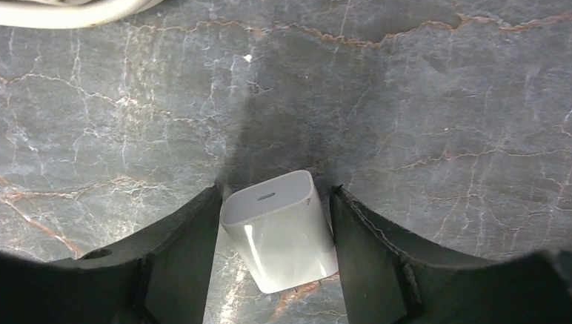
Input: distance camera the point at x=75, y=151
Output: roughly 0.142 m
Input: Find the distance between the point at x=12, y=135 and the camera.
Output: roughly 0.137 m
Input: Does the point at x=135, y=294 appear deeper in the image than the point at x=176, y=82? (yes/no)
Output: no
